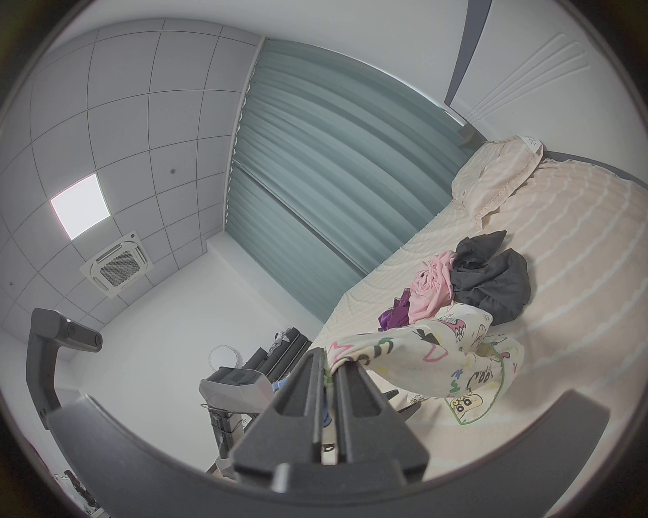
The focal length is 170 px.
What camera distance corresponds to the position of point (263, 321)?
3.108m

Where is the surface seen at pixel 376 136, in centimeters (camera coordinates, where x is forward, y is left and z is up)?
(127.5, -45.9, 105.6)

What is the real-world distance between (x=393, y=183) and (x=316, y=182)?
31.97 inches

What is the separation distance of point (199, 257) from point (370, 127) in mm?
3760

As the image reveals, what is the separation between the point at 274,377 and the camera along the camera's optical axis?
7.435 feet

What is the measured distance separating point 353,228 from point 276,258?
5.017 feet

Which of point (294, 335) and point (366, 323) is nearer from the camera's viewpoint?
point (366, 323)

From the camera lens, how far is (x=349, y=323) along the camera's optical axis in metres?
1.143

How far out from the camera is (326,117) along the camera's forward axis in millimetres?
1369

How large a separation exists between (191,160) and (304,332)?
3.152m

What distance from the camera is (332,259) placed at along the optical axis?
2.240m

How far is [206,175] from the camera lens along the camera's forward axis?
2.104m

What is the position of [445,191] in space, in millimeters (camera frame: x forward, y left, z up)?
(1212, -1020, 568)

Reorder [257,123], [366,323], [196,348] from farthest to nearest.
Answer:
[196,348], [257,123], [366,323]

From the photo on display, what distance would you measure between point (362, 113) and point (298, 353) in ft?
10.649

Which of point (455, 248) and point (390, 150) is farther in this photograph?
point (390, 150)

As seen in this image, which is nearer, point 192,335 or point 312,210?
point 312,210

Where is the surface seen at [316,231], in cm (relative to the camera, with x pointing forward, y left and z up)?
(215.7, 8.8, 34.2)

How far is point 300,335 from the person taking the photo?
2.876 meters

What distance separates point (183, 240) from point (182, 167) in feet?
4.478

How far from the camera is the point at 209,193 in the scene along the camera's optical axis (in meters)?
2.391

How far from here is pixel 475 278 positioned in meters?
0.329

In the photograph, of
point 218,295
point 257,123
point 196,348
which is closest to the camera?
point 257,123
